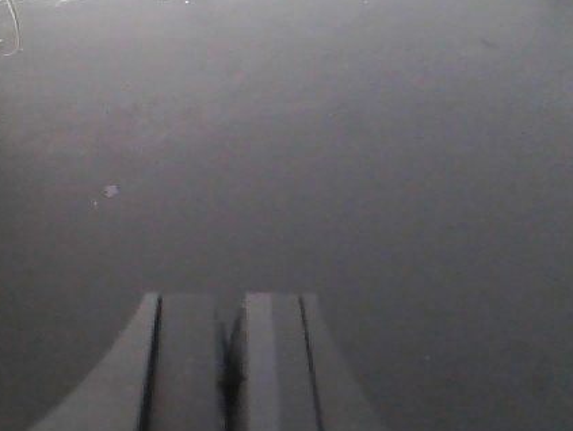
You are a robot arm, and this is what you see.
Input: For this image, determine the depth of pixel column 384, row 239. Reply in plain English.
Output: I'd say 36.7 cm.
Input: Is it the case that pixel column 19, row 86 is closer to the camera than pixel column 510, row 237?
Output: No
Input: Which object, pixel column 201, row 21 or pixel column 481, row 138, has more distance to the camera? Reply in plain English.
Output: The more distant is pixel column 201, row 21.
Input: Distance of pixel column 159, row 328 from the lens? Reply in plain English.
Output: That's 10.6 cm.
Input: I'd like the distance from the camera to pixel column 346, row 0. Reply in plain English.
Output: Close to 70.4 cm.
